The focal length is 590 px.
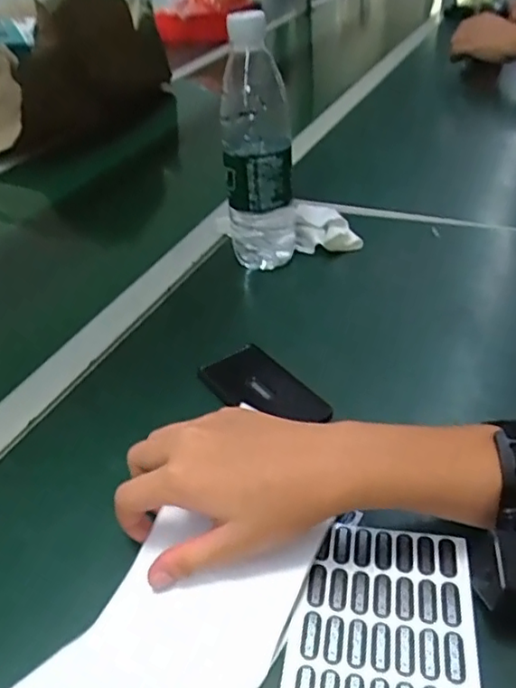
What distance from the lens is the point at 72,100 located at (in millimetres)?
1123

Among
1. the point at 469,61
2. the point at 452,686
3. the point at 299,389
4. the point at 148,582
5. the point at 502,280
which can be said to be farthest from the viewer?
the point at 469,61

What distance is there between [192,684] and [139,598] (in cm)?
5.5

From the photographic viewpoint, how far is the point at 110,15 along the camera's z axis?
3.567 feet

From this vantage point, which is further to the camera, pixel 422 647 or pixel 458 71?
pixel 458 71

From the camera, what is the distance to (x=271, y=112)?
56.3 cm

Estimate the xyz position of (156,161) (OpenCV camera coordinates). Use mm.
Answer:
(-225, -406, 1314)

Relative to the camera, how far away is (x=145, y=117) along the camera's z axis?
1270 millimetres

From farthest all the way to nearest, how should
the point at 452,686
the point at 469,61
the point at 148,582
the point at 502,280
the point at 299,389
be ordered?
1. the point at 469,61
2. the point at 502,280
3. the point at 299,389
4. the point at 148,582
5. the point at 452,686

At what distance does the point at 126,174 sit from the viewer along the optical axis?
4.173 feet

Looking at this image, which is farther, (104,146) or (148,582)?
(104,146)

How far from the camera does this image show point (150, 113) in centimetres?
128.4

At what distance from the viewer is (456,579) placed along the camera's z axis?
31.7 cm

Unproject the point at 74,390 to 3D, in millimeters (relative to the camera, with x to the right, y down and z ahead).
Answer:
(-151, 38, 486)

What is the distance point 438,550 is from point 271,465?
112 millimetres

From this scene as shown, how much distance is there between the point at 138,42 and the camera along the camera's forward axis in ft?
3.875

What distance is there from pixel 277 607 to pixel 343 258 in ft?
1.329

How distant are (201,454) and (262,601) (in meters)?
0.083

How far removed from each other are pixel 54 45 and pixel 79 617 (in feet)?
3.275

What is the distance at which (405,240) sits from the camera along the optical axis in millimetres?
654

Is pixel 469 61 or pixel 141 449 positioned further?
pixel 469 61

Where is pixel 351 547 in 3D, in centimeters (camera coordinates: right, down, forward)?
(5.3, 11.6, 33.8)

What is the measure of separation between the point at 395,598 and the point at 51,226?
95.9cm
